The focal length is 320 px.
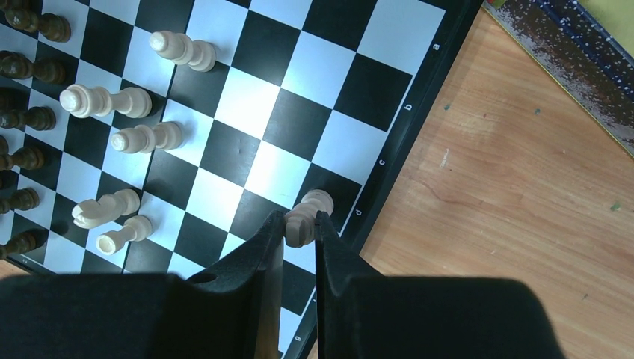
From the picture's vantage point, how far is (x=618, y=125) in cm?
15.0

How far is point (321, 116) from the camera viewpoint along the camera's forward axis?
0.176 m

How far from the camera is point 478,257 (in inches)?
7.50

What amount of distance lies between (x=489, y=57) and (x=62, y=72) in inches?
9.94

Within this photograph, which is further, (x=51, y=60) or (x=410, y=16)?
(x=51, y=60)

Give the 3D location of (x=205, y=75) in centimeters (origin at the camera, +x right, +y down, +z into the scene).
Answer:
(-6.2, -5.8, 18.4)

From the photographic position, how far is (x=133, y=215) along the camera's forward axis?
0.701ft

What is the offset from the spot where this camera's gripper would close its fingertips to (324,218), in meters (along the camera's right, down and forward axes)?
(0.010, -0.003, -0.018)

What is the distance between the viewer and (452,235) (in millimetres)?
191

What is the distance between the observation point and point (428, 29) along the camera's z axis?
15.7 centimetres

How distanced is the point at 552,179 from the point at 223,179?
0.612 feet

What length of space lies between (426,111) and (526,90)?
0.056 m

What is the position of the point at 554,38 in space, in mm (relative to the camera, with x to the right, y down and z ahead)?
(102, -59, 135)

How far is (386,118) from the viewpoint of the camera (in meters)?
0.169

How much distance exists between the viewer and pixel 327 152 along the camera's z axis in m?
0.179

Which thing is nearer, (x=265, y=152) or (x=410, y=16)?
(x=410, y=16)

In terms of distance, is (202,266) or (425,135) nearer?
(425,135)

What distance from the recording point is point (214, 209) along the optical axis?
20.0cm

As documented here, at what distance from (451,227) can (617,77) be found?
103mm

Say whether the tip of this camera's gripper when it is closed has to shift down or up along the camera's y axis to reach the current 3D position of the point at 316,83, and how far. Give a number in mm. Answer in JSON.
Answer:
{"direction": "up", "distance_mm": 70}

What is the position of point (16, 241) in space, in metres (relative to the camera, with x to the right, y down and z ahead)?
(-0.212, 0.046, 0.228)

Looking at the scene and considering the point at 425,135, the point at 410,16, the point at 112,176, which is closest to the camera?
the point at 410,16

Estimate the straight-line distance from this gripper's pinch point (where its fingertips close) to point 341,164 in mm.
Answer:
45

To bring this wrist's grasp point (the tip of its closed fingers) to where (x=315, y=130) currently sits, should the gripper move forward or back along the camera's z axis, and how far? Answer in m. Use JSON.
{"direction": "forward", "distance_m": 0.029}

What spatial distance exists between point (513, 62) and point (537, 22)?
0.113 feet

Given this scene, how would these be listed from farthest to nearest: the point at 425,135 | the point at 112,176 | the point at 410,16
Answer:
the point at 112,176, the point at 425,135, the point at 410,16

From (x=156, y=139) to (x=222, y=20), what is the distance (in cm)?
7.5
